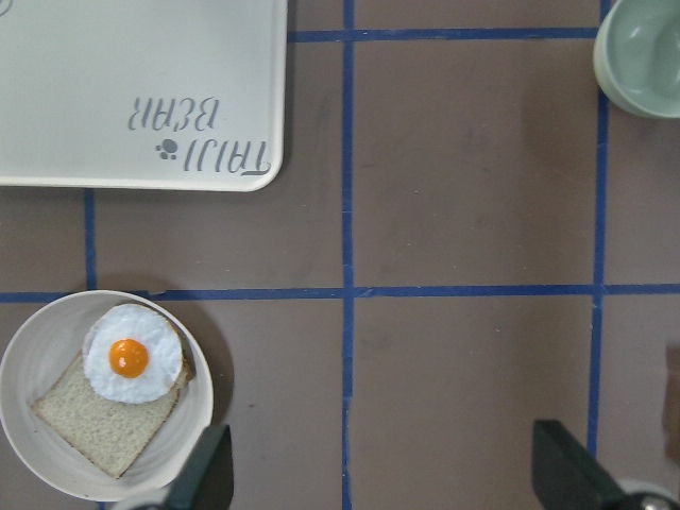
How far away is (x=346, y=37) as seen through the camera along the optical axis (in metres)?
0.45

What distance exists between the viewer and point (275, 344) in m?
0.47

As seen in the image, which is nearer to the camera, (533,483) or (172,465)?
(533,483)

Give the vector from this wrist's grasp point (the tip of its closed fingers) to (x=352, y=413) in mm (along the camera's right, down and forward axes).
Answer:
(-5, 97, 316)

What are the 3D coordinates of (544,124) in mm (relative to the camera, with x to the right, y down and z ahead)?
(184, -118, 456)

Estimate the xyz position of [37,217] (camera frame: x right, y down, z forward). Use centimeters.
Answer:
(-29.3, -3.3, 46.4)

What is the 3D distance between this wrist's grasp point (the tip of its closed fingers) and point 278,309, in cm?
31.9

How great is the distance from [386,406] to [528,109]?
311mm

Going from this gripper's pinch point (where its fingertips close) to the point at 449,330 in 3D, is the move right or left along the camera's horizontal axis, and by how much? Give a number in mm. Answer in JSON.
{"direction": "right", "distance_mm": 88}

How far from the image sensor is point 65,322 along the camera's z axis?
0.46 metres

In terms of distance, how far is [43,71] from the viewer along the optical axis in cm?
45.3

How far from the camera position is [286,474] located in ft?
1.58

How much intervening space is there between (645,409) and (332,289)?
0.33 meters

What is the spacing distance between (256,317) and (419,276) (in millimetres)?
160

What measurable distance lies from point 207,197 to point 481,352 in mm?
300

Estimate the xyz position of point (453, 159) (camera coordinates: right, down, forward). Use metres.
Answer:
(0.100, -0.086, 0.459)

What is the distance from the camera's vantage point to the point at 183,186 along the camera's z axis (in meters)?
0.46

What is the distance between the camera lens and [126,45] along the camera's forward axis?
0.45m

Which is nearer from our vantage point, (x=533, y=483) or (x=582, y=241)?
(x=533, y=483)

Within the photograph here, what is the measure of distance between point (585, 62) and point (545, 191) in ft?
0.41

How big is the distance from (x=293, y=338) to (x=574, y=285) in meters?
0.27

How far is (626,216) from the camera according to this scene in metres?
0.46

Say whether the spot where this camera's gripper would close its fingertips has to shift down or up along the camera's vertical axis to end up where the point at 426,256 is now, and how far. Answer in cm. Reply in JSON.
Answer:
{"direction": "up", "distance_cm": 5.5}

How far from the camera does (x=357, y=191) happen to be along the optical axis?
0.46m
